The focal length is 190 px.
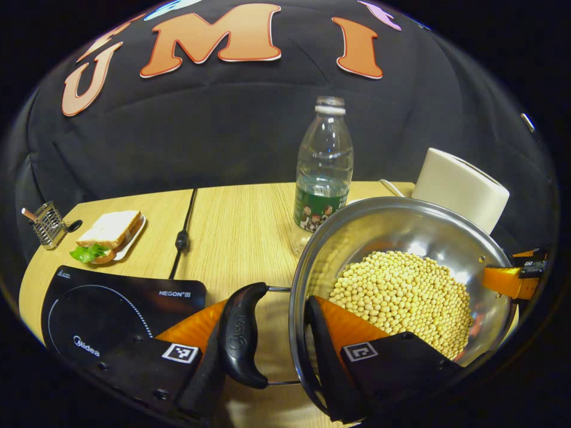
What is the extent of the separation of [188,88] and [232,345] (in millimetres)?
508

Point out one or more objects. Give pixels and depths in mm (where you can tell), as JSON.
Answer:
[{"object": "induction cooktop", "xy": [114, 309]}, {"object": "bean-filled pot", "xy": [399, 279], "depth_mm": 180}, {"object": "desk", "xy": [238, 232], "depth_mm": 296}]

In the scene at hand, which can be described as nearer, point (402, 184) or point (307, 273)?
point (307, 273)

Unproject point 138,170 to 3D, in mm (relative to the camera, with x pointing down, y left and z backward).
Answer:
(-146, 418, -411)

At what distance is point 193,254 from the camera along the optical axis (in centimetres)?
24.8

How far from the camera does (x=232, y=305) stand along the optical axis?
104mm

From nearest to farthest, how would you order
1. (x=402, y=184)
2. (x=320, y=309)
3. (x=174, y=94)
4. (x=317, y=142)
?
(x=320, y=309)
(x=317, y=142)
(x=174, y=94)
(x=402, y=184)

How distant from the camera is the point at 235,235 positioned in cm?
29.0

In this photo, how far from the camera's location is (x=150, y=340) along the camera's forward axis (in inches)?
2.15

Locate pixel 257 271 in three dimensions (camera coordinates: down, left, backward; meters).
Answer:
(0.084, 0.034, -0.229)

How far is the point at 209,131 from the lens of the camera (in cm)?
39.4

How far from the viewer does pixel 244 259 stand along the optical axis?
0.246 metres

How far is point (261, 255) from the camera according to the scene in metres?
0.256

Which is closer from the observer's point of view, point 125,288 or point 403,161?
point 125,288

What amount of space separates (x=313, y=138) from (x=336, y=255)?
0.440ft

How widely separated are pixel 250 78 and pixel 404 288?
511 mm

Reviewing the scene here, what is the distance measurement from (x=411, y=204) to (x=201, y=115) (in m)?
0.462

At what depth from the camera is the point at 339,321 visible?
0.096 metres
